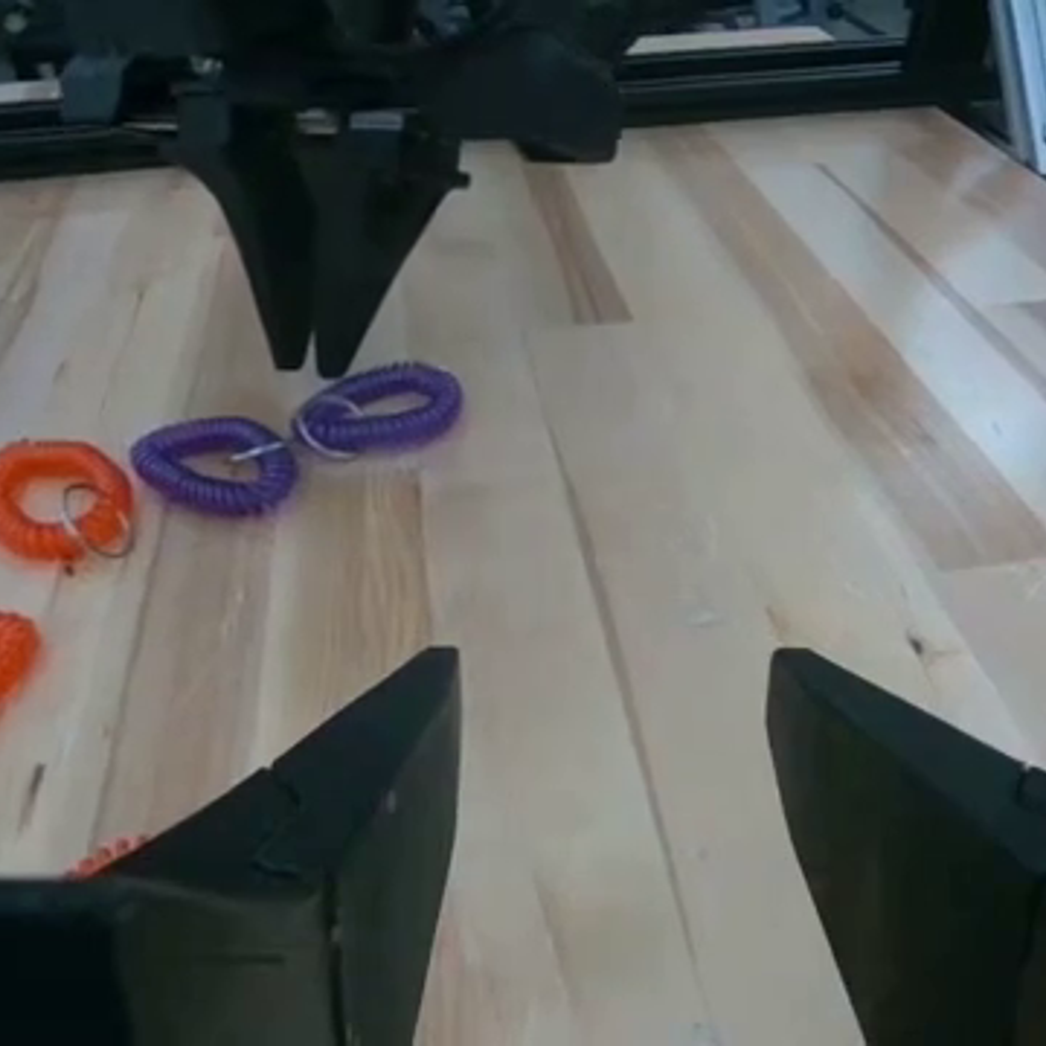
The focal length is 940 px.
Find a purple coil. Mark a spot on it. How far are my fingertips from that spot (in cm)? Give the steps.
Where the fingertips would meet: pixel (623, 696), depth ~ 11.0 cm
Purple coil: pixel (233, 437), depth ~ 31.2 cm
Forward = object depth - fingertip depth = 31.2 - 11.0 = 20.2 cm
Right of the fingertips ~ -11.0 cm
Down from the fingertips ~ -5.0 cm
Straight-line distance = sqrt(forward**2 + right**2 + down**2) = sqrt(20.2**2 + (-11.0)**2 + (-5.0)**2) = 23.5 cm
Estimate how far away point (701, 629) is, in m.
0.253
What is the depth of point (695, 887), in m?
0.198
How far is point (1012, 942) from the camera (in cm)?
6.2
